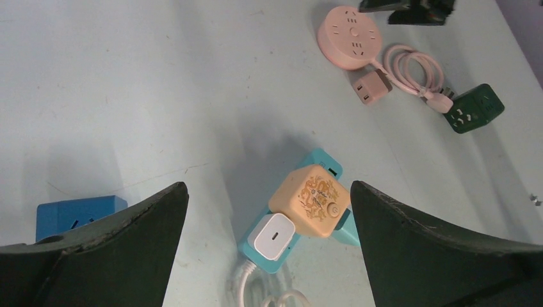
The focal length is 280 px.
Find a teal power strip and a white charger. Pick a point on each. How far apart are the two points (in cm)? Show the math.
Teal power strip: at (346, 235), depth ≈ 29.3 cm
White charger: at (272, 233), depth ≈ 26.4 cm
Gap in the image plane ≈ 7.9 cm
Depth gap = 29.3 - 26.4 = 2.9 cm
Distance = √(gap in the image plane² + depth gap²) = √(7.9² + 2.9²) = 8.4 cm
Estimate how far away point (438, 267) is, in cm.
7.1
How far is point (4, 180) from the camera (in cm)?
27.5
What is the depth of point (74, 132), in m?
0.304
